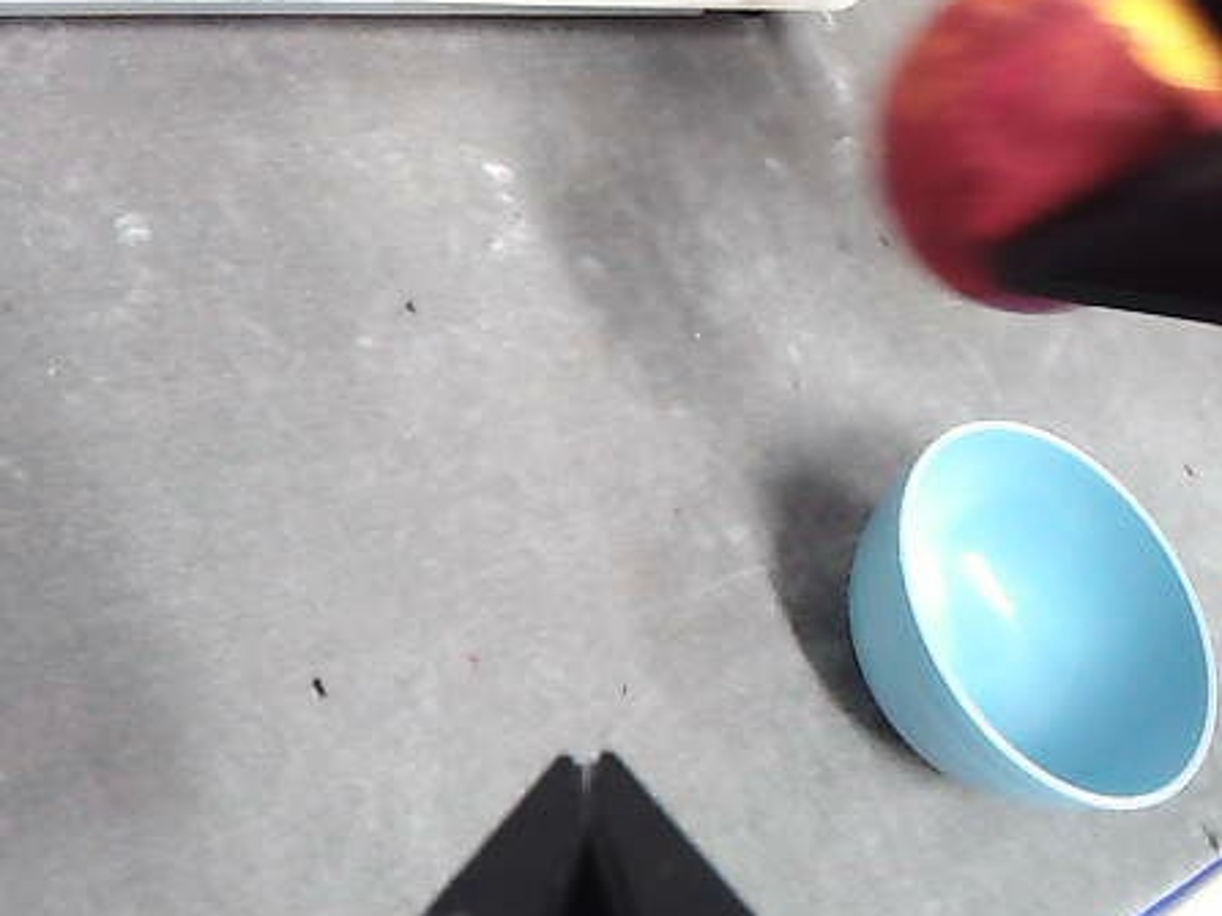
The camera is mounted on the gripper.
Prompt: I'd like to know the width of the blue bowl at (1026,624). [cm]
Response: About 12 cm across.

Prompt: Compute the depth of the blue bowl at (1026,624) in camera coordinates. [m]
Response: Roughly 0.43 m from the viewpoint.

